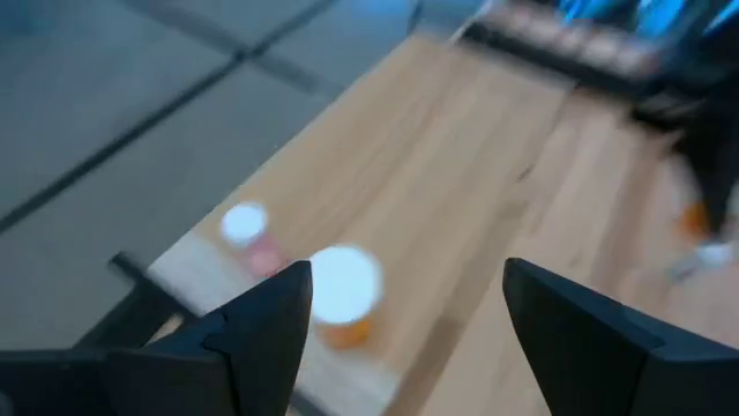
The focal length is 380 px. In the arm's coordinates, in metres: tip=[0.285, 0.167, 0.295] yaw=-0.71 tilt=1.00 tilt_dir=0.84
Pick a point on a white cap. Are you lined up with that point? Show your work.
White cap: pixel (344, 267)
Where the gripper would land if it went straight down: (383, 393)
Offset right in the image: about -0.025 m
Offset up in the image: about 0.050 m
Image right, in the arm's axes = (cos(yaw), sin(yaw)) = (cos(-0.71), sin(-0.71)) = (0.758, -0.652)
Image up, in the arm's axes = (-sin(yaw), cos(yaw)) = (0.652, 0.758)
Move = offset right * image right + offset up * image up = -0.025 * (0.758, -0.652) + 0.050 * (0.652, 0.758) = (0.014, 0.054) m
Goal = tip + move = (0.285, 0.167) + (0.014, 0.054) = (0.299, 0.221) m
Distance to move = sqrt(0.014^2 + 0.054^2) = 0.056 m
Lined up (within 0.02 m)? 0.056 >= 0.02, so no
